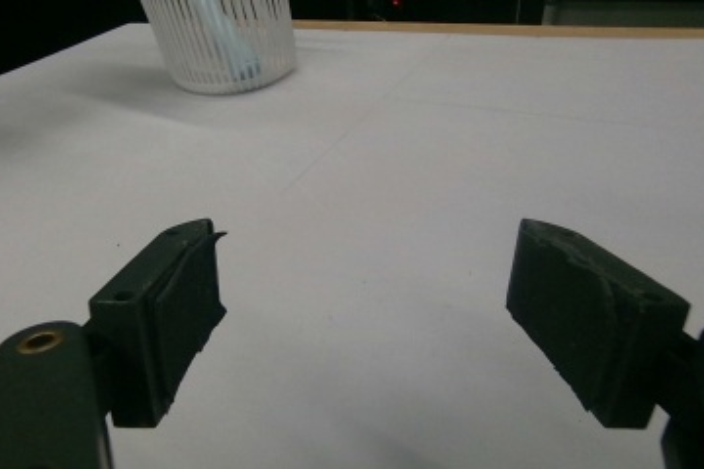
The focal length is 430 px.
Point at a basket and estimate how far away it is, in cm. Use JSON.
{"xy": [221, 43], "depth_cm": 33.6}
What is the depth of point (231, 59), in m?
0.35
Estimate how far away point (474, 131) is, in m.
0.27
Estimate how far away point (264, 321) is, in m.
0.18
